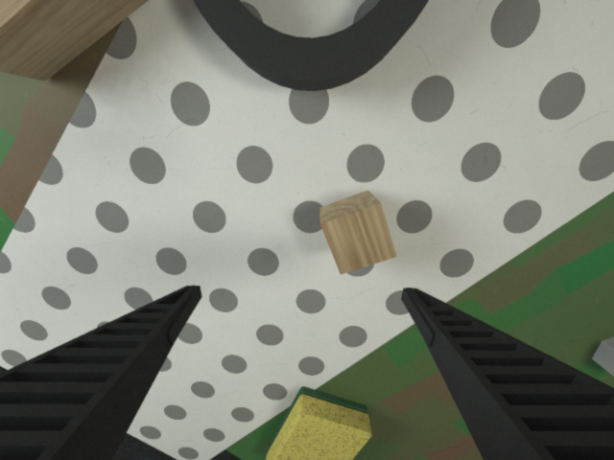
From the lens, the sponge at (320, 428) is about 7.5 in away.
From the viewpoint of this photo, the cube at (357, 232) is 4.8 in away.
Pixel (317, 449) is more remote from the camera than pixel (443, 236) by 1.9 in.
The depth of pixel (57, 286) is 7.1 in.
The range offset of pixel (354, 425) beyond pixel (33, 135) is 2.1 in.
distance from the sponge at (320, 428) to the cube at (357, 232) is roughly 6.8 in
As far as I can tell, pixel (353, 126) is 5.2 in from the camera.
